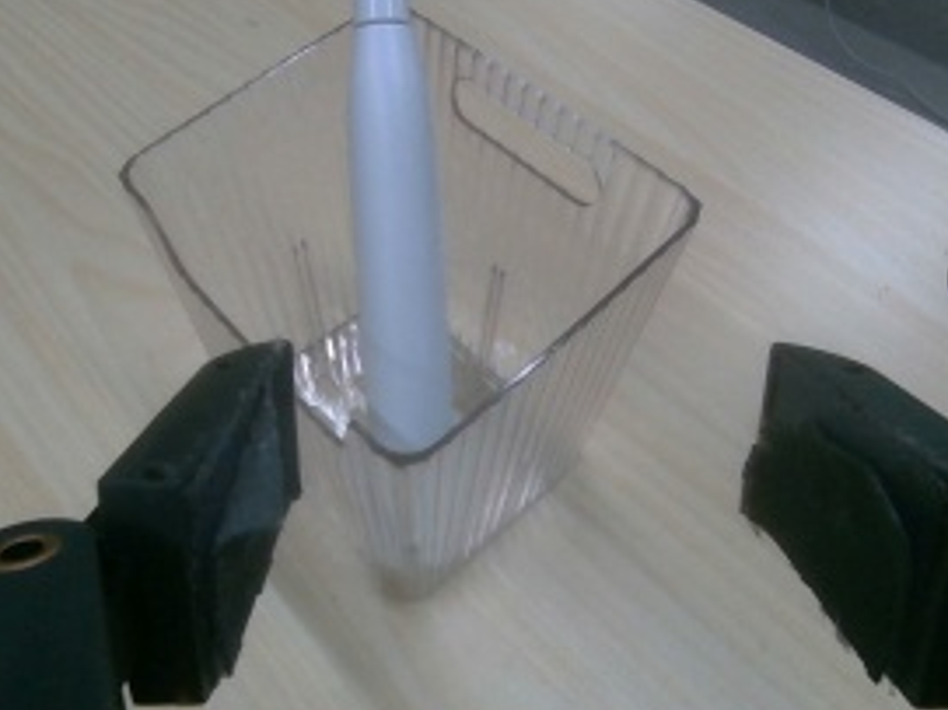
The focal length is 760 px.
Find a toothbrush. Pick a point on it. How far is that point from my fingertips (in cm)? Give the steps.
Where the fingertips would meet: at (517, 383), depth ≈ 11.2 cm
Toothbrush: at (400, 271), depth ≈ 20.3 cm
Forward = object depth − fingertip depth = 20.3 − 11.2 = 9.1 cm
Right of the fingertips ≈ -2.4 cm
Down from the fingertips ≈ -2.5 cm
Distance = √(forward² + right² + down²) = √(9.1² + (-2.4)² + (-2.5)²) = 9.7 cm
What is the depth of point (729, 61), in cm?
39.7
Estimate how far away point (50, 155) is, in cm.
33.4
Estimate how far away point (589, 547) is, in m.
0.24
